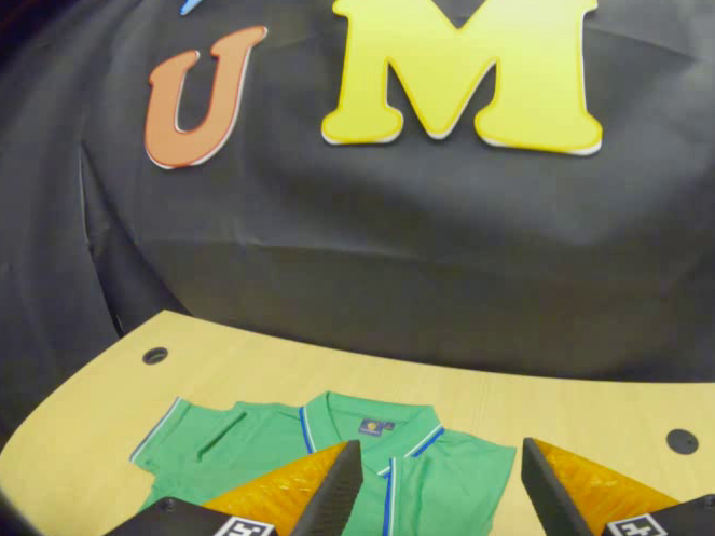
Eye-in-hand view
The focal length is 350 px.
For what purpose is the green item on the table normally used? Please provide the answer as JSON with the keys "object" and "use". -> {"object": "green collared shirt", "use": "worn as clothing on the upper body"}
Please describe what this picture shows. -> A green collared shirt with blue and white trim lies on a light wooden table beneath a gripper with orange fingers, in front of a black cloth backdrop bearing large colourful letters.
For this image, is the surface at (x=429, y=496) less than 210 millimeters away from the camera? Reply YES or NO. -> NO
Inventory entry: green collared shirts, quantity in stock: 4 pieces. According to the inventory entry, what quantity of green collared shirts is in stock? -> 4 pieces
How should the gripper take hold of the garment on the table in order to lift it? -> Gently pinch a fold of fabric
